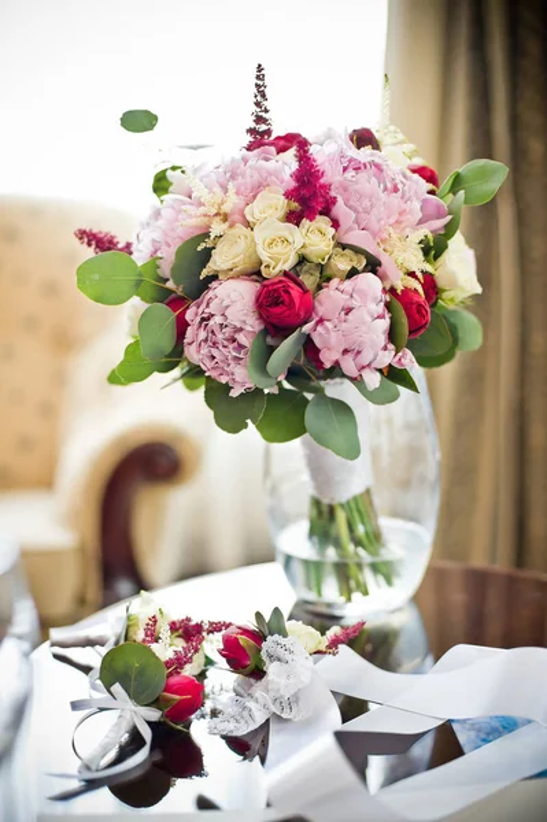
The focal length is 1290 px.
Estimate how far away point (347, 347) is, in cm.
90.2
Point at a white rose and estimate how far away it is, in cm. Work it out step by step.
Location: (458, 271)
Opposite edges: (457, 232), (458, 302)
Size in the image = √((458 − 457)² + (302 − 232)²) = 70 px
Physical size ≈ 5.5 cm
Depth = focal length × physical size / size in the image = 1290 × 5.5 / 70 = 101.4 cm
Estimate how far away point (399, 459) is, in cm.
108.7
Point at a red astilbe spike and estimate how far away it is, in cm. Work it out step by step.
Location: (309, 188)
Opposite edges: (305, 140), (310, 219)
Size in the image = √((310 − 305)² + (219 − 140)²) = 79 px
Physical size ≈ 5.5 cm
Depth = focal length × physical size / size in the image = 1290 × 5.5 / 79 = 89.8 cm
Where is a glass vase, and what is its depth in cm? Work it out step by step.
Location: (359, 506)
Opposite edges: (324, 613), (417, 369)
Size in the image = √((417 − 324)² + (613 − 369)²) = 261 px
Physical size ≈ 21.7 cm
Depth = focal length × physical size / size in the image = 1290 × 21.7 / 261 = 107.3 cm
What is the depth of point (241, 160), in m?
0.936
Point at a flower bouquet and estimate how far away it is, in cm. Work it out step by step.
Location: (303, 304)
Opposite edges: (258, 70), (365, 596)
Size in the image = √((365 − 258)² + (596 − 70)²) = 537 px
Physical size ≈ 39.0 cm
Depth = focal length × physical size / size in the image = 1290 × 39.0 / 537 = 93.7 cm
